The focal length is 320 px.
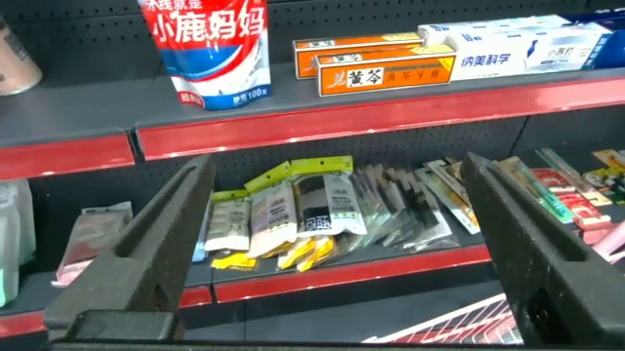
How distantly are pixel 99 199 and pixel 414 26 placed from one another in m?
0.867

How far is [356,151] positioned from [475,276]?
0.598m

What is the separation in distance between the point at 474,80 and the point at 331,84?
0.200m

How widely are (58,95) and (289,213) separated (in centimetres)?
44.6

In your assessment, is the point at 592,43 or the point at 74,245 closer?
the point at 592,43

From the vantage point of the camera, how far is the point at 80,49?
0.573 m

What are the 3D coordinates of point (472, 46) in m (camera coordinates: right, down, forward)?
(0.208, -0.166, 0.412)

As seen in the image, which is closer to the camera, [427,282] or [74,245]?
[74,245]

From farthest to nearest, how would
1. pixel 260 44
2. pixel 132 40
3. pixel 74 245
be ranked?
1. pixel 74 245
2. pixel 132 40
3. pixel 260 44

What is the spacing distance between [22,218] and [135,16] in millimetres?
526

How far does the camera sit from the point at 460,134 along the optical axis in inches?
35.18

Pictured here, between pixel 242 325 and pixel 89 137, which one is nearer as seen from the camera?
pixel 89 137

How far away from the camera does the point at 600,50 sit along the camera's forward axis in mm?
449

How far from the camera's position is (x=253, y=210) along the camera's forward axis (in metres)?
0.766

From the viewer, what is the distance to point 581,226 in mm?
756

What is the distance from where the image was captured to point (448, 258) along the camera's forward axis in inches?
27.65

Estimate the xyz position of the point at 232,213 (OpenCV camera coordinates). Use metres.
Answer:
(-0.182, 0.090, 0.758)

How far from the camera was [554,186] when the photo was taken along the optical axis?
0.840 m

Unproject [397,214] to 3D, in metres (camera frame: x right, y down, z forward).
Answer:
(0.198, 0.088, 0.727)

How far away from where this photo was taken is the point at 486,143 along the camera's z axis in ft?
3.044

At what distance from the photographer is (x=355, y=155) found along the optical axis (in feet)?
2.845

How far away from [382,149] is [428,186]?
6.06 inches

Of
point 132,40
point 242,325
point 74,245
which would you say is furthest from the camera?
point 242,325
